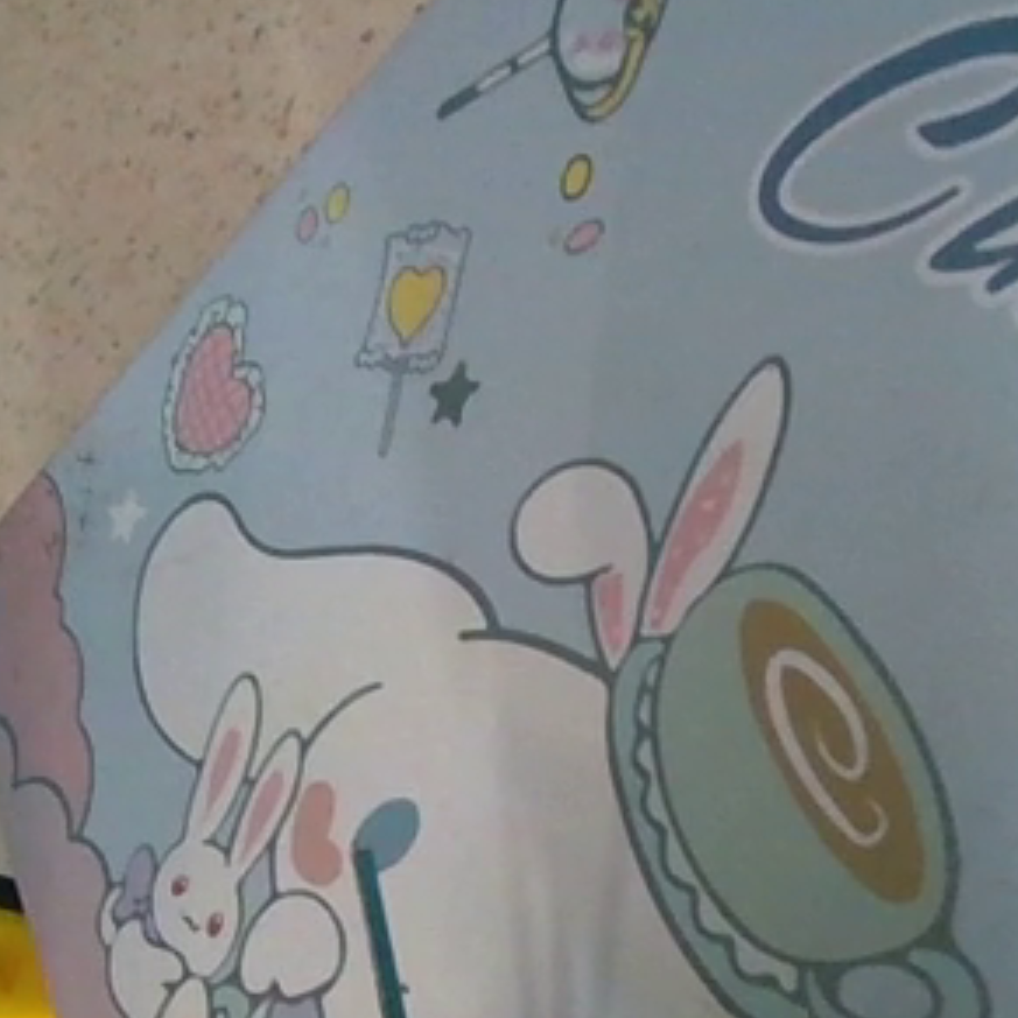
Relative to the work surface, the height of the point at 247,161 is 0.000 meters.
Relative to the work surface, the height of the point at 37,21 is 0.000 meters.
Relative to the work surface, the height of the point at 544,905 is 0.076 meters.
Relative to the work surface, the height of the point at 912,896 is 0.077 meters.
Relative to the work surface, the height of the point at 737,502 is 0.077 meters.
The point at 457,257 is 0.076 meters above the work surface.
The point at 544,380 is 0.076 meters above the work surface.
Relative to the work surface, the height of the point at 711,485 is 0.077 meters.
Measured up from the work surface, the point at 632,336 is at 0.076 meters.
